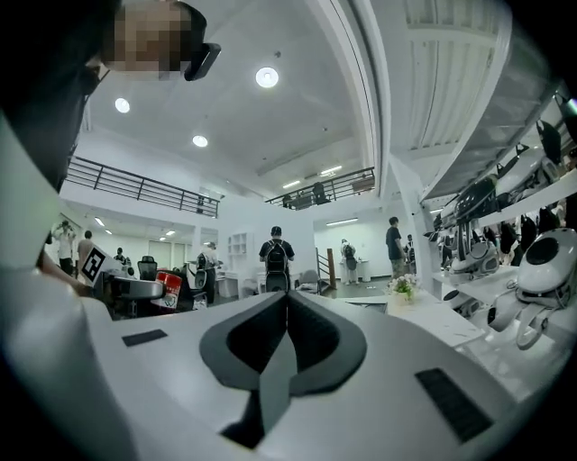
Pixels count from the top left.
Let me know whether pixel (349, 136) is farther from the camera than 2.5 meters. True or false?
true
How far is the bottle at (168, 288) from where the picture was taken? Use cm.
16.1 centimeters
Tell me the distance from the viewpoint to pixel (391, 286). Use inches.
26.4 inches
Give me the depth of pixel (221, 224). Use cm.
490.4 centimeters
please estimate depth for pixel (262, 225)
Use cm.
368.9 centimeters
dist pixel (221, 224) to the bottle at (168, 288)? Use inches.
209.7 inches
